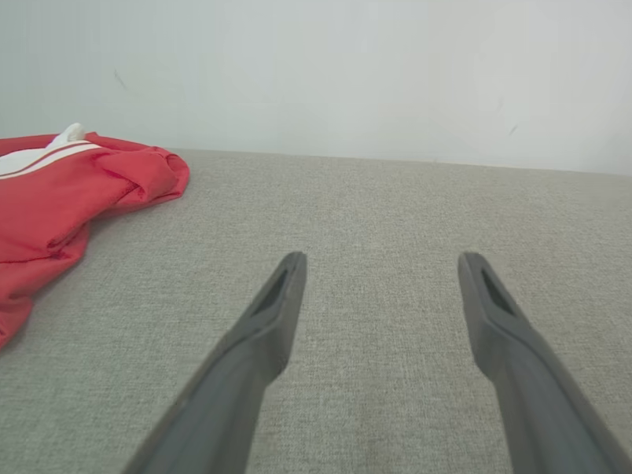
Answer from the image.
[request] Looking at this photo, is point <37, 222> farther from the camera than point <67, 58>? Return JSON.
[reply] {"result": false}
[request] Tell me how far it is between point <386, 314> and point <37, 222>. (Unit: metres) Round it. Return JSON.
[reply] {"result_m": 0.22}
[request] What is the true 3D distance from point <79, 218> to point <513, 38> (metres)? Round it. Return JSON.
[reply] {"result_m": 0.54}
[request] From the camera, how far is point <79, 218> (metres)? Round it. Return JSON.
[reply] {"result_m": 0.27}
[request] Is it point <291, 402> or point <386, 314> that's closer to the camera? Return JSON.
[reply] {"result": "point <291, 402>"}
[request] How much distance separates the camera from point <513, 38> (metres)? Round it. Return JSON.
[reply] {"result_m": 0.48}
